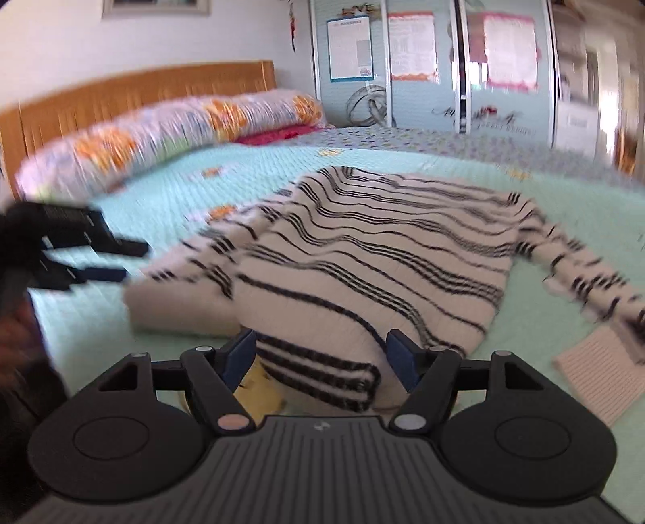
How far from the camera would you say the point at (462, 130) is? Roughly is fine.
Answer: 201 cm
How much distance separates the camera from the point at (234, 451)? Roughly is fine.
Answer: 5 cm
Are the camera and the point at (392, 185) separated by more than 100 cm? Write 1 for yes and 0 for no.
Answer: 0
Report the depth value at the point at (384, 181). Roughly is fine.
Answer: 53 cm
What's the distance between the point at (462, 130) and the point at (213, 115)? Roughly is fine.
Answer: 187 cm
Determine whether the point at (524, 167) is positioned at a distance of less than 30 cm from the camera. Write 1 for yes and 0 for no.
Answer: 0
